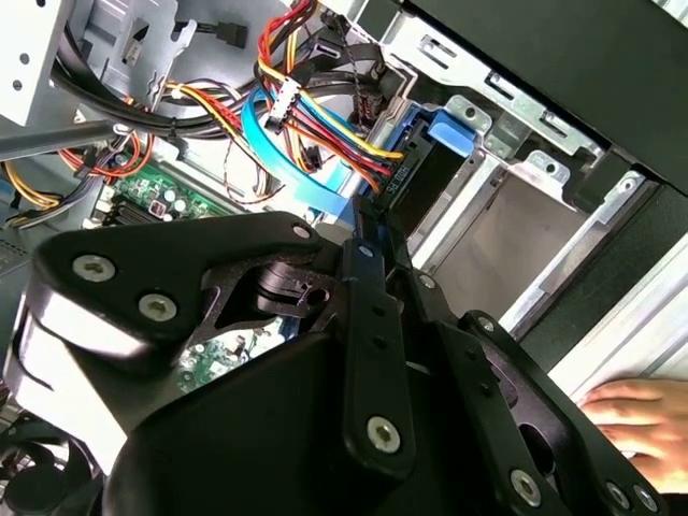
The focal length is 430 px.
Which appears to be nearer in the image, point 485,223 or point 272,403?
point 272,403

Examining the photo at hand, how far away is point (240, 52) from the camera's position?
0.289m

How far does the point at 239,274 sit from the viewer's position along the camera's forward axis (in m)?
0.097

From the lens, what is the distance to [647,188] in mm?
143

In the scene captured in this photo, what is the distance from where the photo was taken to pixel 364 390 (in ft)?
0.233

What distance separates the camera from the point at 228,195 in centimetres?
32.1

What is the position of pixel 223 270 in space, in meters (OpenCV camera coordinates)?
(-0.025, 0.003, 0.090)

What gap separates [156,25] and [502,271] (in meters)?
0.236

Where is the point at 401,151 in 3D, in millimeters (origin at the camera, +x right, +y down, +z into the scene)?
(22, -39, 159)

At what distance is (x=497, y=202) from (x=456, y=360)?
22.5cm

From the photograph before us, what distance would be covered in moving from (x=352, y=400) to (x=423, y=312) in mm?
49

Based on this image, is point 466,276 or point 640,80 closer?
point 640,80

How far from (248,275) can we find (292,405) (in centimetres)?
4.4

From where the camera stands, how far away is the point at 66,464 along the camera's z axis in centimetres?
32.5

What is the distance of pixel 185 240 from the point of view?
0.088 m

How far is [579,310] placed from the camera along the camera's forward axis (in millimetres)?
156

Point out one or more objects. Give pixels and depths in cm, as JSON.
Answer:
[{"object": "green motherboard", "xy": [149, 199], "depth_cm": 31.5}]

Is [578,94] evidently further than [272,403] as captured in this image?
Yes
